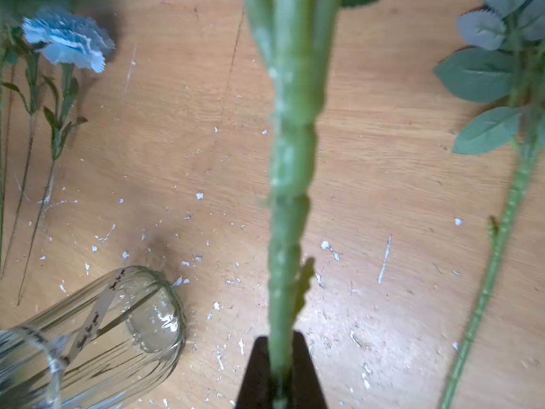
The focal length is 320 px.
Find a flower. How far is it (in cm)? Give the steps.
Pixel: (79, 42)
Edges: (61, 62), (74, 15)
Span in the image = √((74 - 61)² + (62 - 15)²) = 49 px
Physical span ≈ 4.3 cm
Depth = focal length · physical span / span in the image = 320 · 4.3 / 49 = 28.1 cm
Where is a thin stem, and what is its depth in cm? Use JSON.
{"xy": [47, 188], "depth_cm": 38.5}
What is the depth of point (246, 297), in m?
0.26
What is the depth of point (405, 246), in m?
0.20
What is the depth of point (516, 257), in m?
0.18
